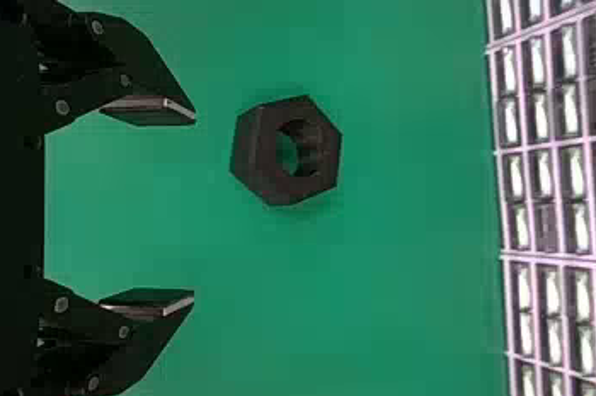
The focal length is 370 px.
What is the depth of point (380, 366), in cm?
43.1
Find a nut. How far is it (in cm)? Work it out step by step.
Position in the image: (271, 153)
Opposite edges: (232, 150), (339, 150)
Size in pixels = 339 − 232 = 107 px
Physical size ≈ 9.4 cm
Depth = focal length × physical size / size in pixels = 370 × 9.4 / 107 = 32.5 cm
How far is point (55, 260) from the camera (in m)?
0.25
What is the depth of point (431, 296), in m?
0.49
